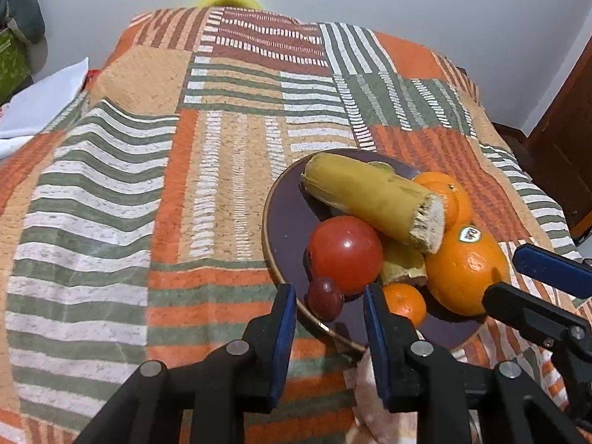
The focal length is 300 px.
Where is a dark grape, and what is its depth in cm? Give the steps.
Position in the image: (325, 297)
Endpoints: (309, 283), (340, 314)
Size in the image = √((340 - 309)² + (314 - 283)²) = 44 px
Physical size ≈ 2.4 cm
Depth = focal length · physical size / size in the image = 300 · 2.4 / 44 = 16.4 cm
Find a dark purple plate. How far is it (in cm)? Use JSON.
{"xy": [289, 216], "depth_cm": 20.5}
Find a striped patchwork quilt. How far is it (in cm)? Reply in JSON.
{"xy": [140, 206], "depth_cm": 18.8}
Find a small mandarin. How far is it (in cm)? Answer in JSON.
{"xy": [406, 302], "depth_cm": 16.7}
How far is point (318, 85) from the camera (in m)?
0.369
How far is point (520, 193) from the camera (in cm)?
34.8
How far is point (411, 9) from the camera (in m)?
1.063
